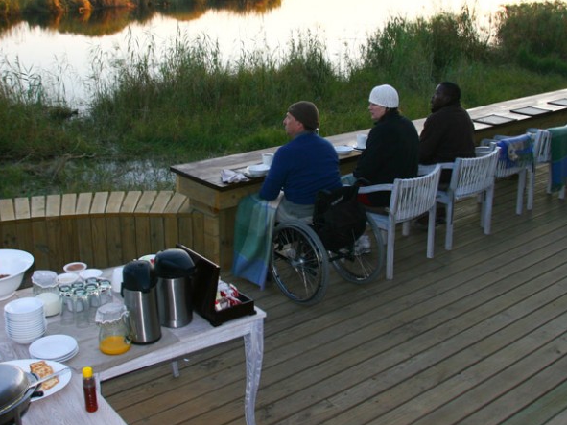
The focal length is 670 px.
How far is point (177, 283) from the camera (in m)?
2.174
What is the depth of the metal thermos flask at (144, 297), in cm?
208.0
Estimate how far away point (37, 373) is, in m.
1.895
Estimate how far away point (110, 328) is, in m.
2.096
